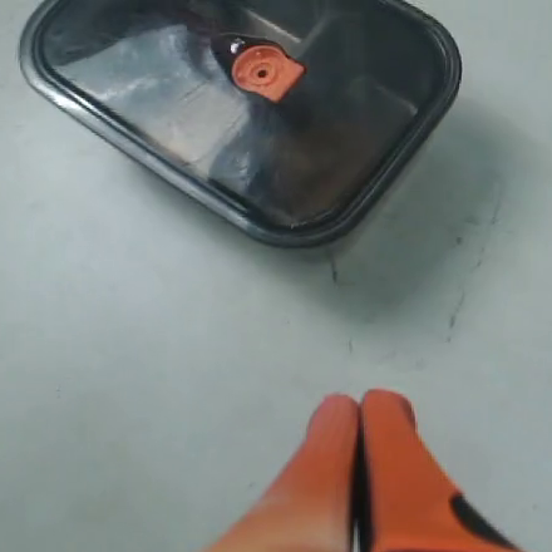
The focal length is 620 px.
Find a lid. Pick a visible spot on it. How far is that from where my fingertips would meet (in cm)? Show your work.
Where the fingertips would meet: at (362, 438), depth ≈ 12.0 cm
Lid: at (280, 109), depth ≈ 30.9 cm
Ahead = object depth - fingertip depth = 30.9 - 12.0 = 18.9 cm
Right of the fingertips ≈ -4.2 cm
Down from the fingertips ≈ -11.4 cm
Distance = √(ahead² + right² + down²) = √(18.9² + (-4.2)² + (-11.4)²) = 22.5 cm
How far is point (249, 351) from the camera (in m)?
0.343
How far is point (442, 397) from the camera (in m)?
0.327
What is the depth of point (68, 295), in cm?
36.2
